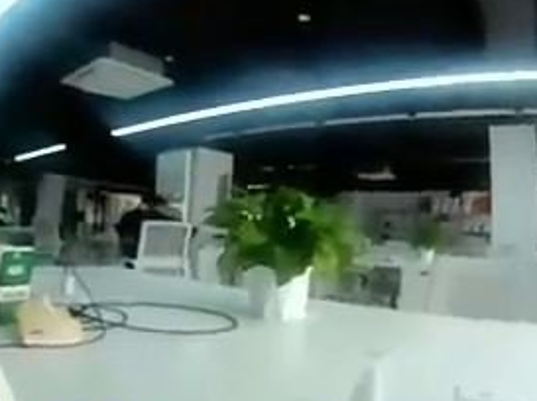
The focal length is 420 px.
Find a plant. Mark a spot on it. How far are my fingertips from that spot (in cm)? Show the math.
Where the fingertips would meet: pixel (255, 390), depth ≈ 12.8 cm
Plant: pixel (286, 230), depth ≈ 89.7 cm
Ahead = object depth - fingertip depth = 89.7 - 12.8 = 76.9 cm
Right of the fingertips ≈ 13.0 cm
Down from the fingertips ≈ -3.2 cm
Straight-line distance = √(ahead² + right² + down²) = √(76.9² + 13.0² + (-3.2)²) = 78.1 cm
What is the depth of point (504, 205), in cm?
397.9
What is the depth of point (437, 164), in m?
4.845
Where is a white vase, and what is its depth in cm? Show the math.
Pixel: (276, 303)
Edge pixels: (248, 293), (307, 293)
Apparent span = 307 - 248 = 59 px
Physical span ≈ 14.4 cm
Distance from the camera = focal length × physical span / apparent span = 420 × 14.4 / 59 = 102.5 cm
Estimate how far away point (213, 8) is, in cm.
298.4
